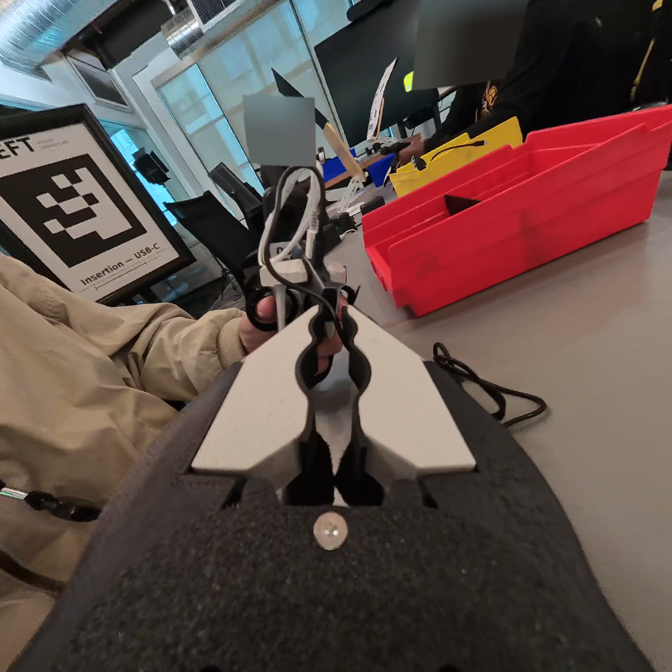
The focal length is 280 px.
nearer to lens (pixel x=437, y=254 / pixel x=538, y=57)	Pixel x=437, y=254
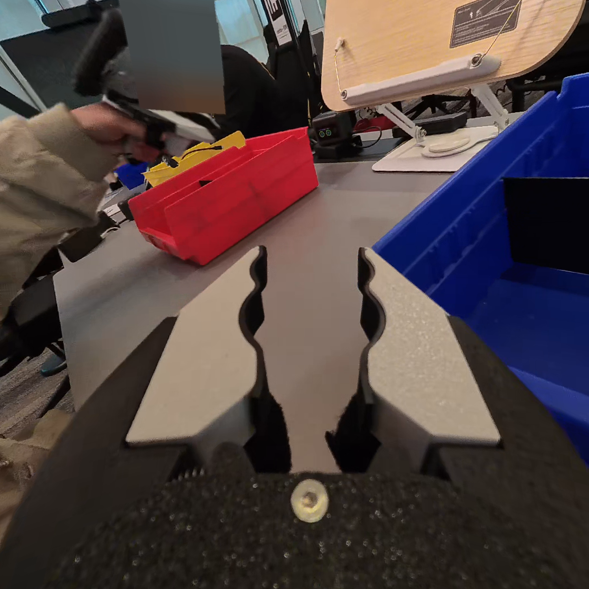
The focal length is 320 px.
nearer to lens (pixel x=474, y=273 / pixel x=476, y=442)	Pixel x=476, y=442
